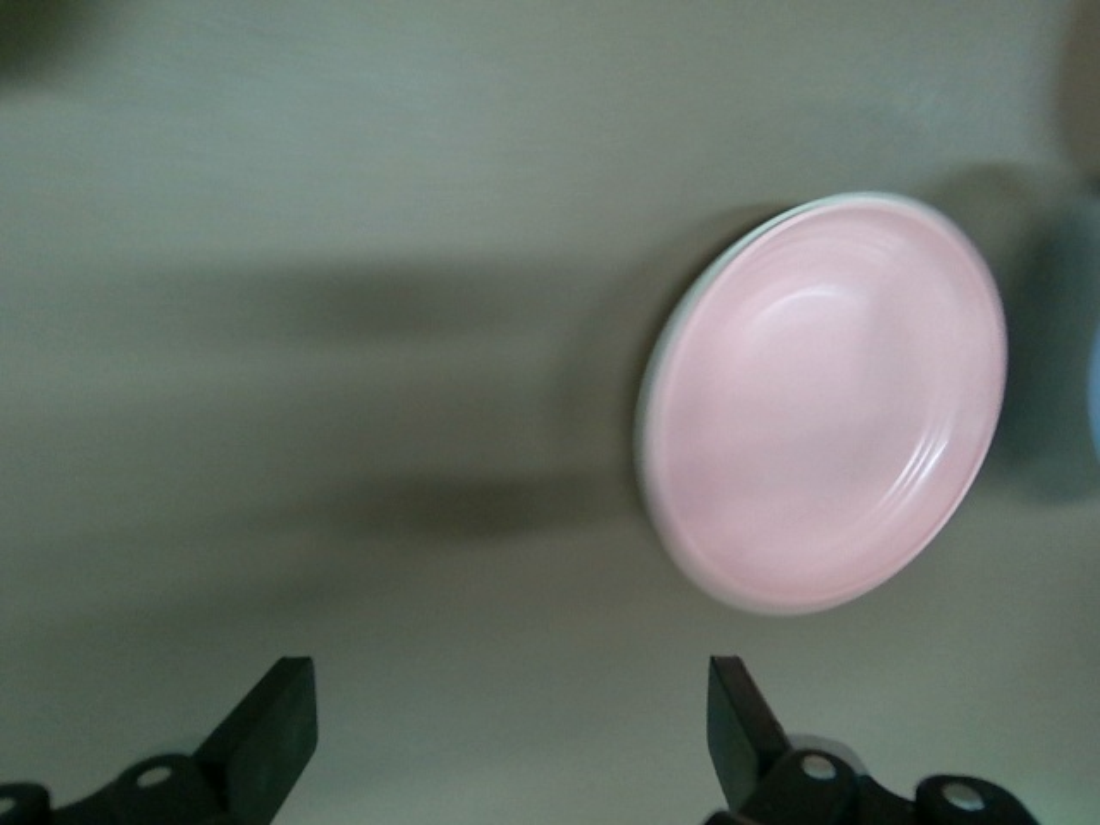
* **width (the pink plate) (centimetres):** 20
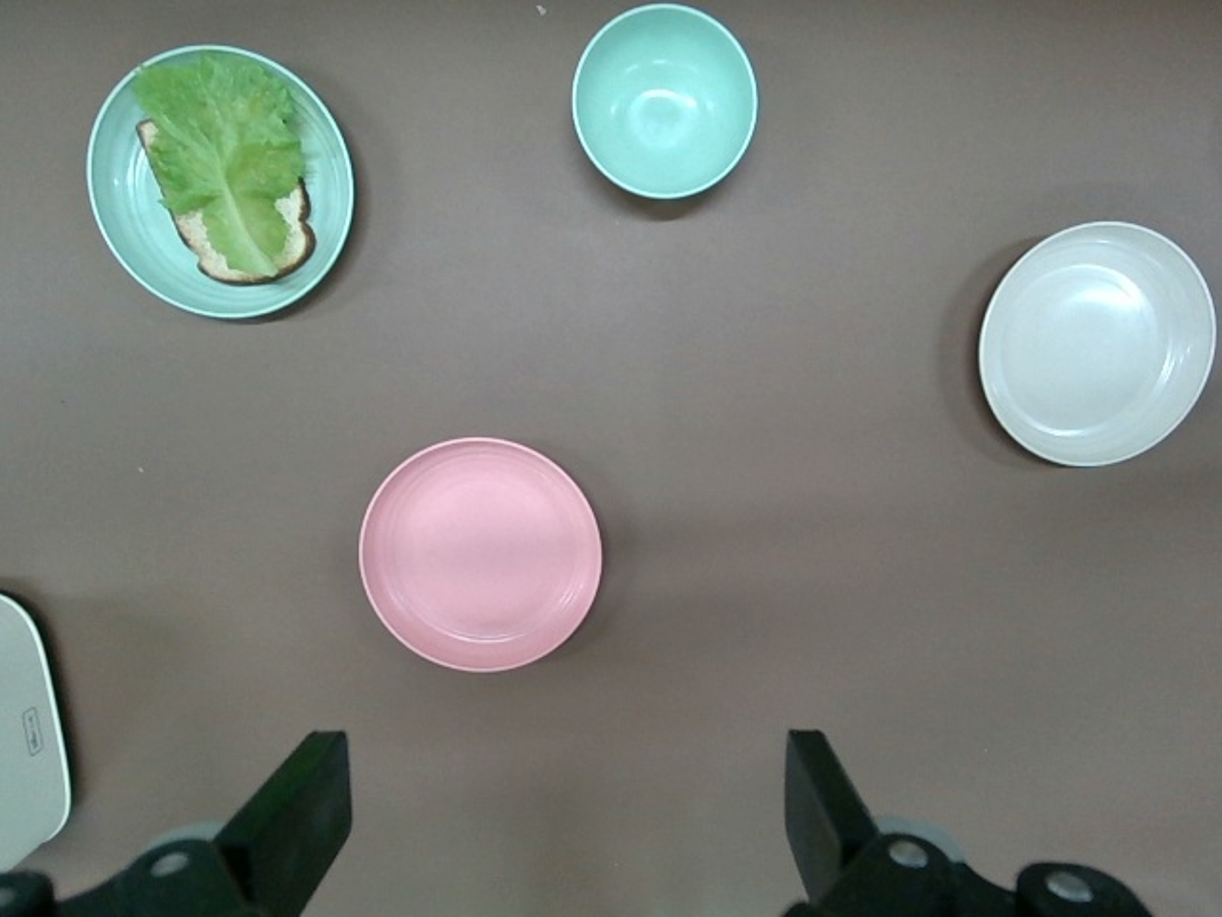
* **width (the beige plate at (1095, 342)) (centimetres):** 19
